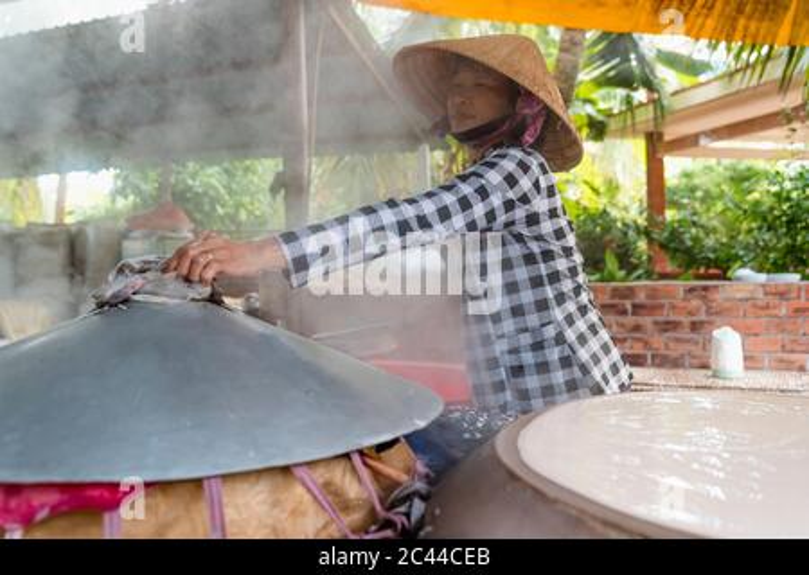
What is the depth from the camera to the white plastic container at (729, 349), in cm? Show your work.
Edge pixels: (726, 325), (728, 379)
Physical span parallel to the image plane ~ 31.5 cm
Span in pixels = sqrt((728 - 726)**2 + (379 - 325)**2) = 54 px
Focal length ~ 670 px
Depth = focal length * physical span / span in pixels = 670 * 31.5 / 54 = 390.8 cm
